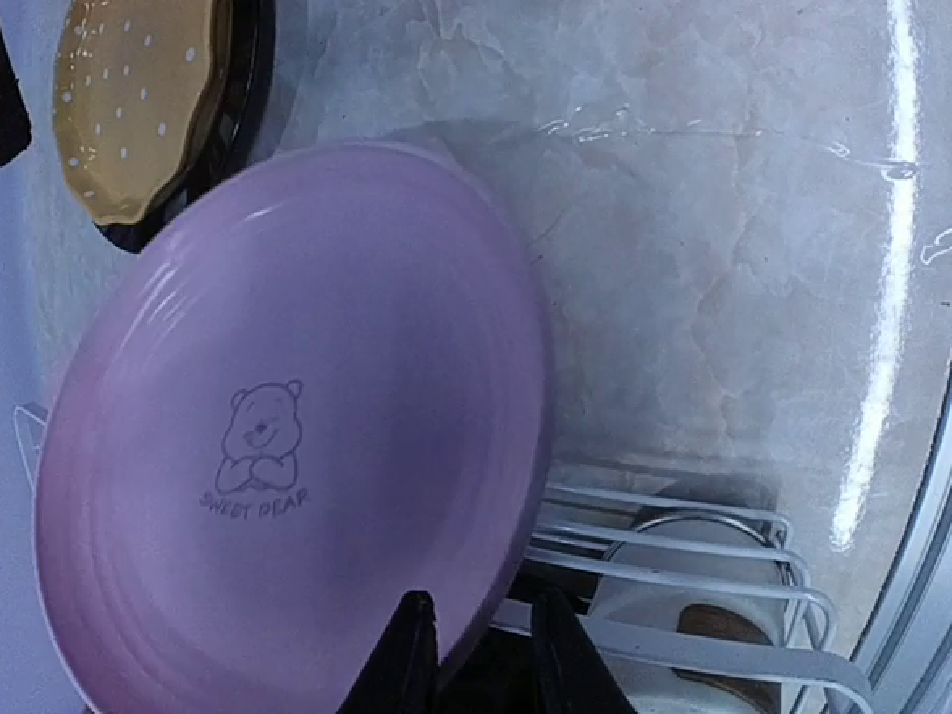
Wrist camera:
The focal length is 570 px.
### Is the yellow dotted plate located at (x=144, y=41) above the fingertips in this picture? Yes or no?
Yes.

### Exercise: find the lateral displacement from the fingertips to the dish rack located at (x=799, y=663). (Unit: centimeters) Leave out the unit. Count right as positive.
6.7

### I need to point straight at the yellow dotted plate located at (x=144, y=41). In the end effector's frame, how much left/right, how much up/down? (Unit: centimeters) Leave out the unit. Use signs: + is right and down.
[-19.4, -12.2]

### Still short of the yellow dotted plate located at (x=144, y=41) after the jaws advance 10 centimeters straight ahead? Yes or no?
Yes.

